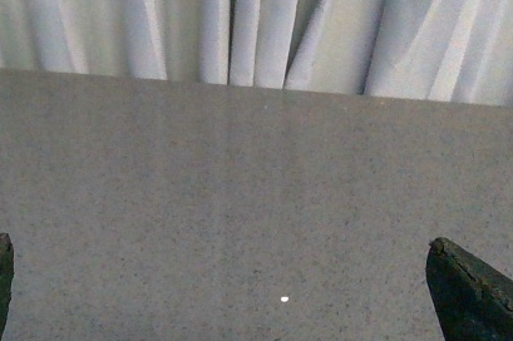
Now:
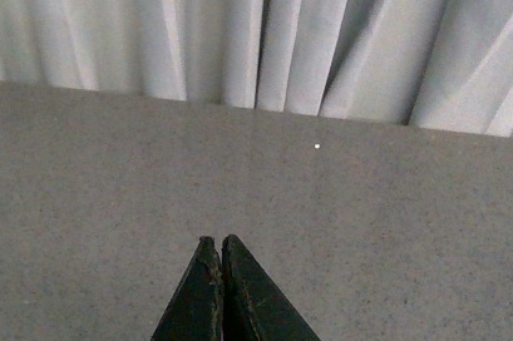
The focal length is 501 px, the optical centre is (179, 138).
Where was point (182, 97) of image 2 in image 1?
[163, 76]
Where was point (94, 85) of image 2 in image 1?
[85, 69]
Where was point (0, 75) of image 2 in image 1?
[0, 63]
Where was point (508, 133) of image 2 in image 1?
[448, 98]
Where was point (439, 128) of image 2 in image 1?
[388, 95]
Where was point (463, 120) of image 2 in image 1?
[409, 88]
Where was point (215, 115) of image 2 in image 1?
[192, 90]
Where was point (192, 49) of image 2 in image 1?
[171, 33]
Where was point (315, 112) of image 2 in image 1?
[280, 85]
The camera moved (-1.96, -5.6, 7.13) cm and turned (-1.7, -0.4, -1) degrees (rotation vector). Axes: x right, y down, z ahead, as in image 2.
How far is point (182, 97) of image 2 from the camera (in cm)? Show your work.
In image 1: (163, 76)
Lens distortion: small
Without the rotation = (163, 76) rotated by (1.7, 0.4, 1) degrees = (168, 61)
Parallax in y = 61 - 97 = -36 px
Pixels from centre = 61 - 138 = -77 px
Depth = (focal length × move down - pixels from centre × move ahead) / parallax = (501 × (-5.6) - (-77) × 7.13) / (-36) = (-2805.6 - (-549.01)) / (-36) = -2256.59 / (-36) = 62.7 cm
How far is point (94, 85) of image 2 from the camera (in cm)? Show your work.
In image 1: (85, 69)
Lens distortion: small
Without the rotation = (85, 69) rotated by (1.7, 0.4, 1) degrees = (90, 52)
Parallax in y = 52 - 85 = -33 px
Pixels from centre = 52 - 138 = -86 px
Depth = (focal length × move down - pixels from centre × move ahead) / parallax = (501 × (-5.6) - (-86) × 7.13) / (-33) = (-2805.6 - (-613.18)) / (-33) = -2192.42 / (-33) = 66.4 cm
